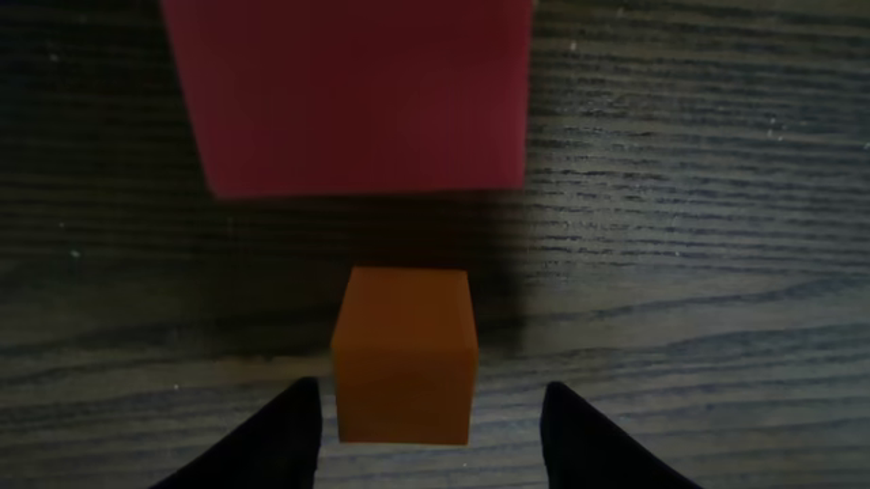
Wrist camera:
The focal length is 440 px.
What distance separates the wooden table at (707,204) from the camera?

3.6 inches

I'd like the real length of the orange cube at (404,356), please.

1.4 inches

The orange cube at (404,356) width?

1.0 inches

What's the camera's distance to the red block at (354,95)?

2.0 inches

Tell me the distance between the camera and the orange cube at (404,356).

3.0 inches

